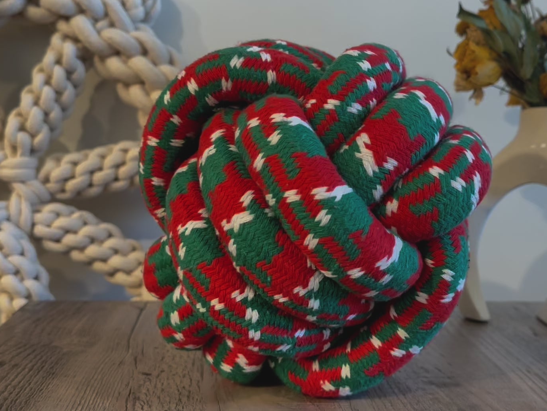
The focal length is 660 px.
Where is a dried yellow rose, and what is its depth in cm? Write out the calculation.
Position in the image: (474, 68)
Edge pixels: (468, 40), (480, 100)
Size in pixels = √((480 - 468)² + (100 - 40)²) = 61 px
Real size ≈ 5.1 cm
Distance from the camera = focal length · real size / size in pixels = 660 · 5.1 / 61 = 55.2 cm
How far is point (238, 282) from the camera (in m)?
0.351
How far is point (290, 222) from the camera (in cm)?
33.3
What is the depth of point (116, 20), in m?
0.572
